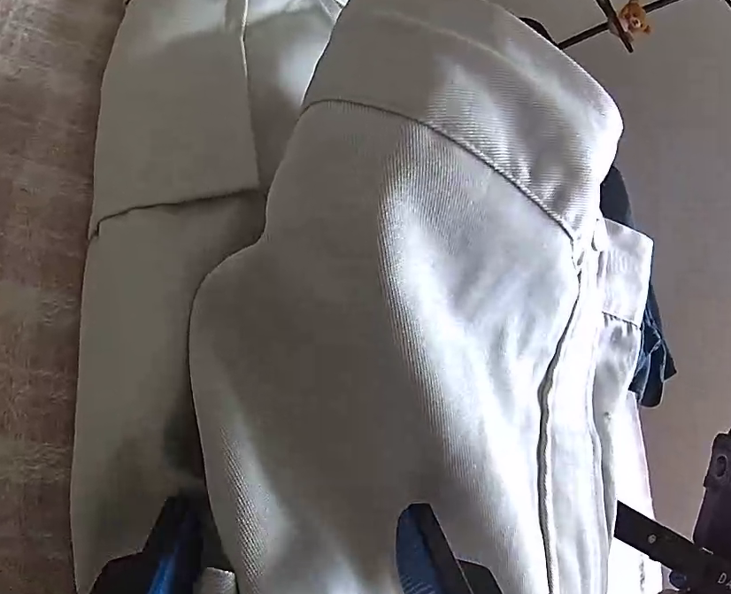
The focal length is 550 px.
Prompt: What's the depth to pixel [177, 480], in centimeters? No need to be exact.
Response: 11 cm.

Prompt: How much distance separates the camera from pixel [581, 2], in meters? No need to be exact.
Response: 1.23 m.

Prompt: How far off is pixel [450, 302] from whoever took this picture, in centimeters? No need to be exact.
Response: 13 cm.

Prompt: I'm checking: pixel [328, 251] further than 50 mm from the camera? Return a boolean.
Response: True

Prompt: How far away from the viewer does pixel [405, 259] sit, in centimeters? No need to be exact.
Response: 12 cm.

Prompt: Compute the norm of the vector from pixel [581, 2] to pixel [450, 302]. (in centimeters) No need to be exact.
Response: 148 cm.

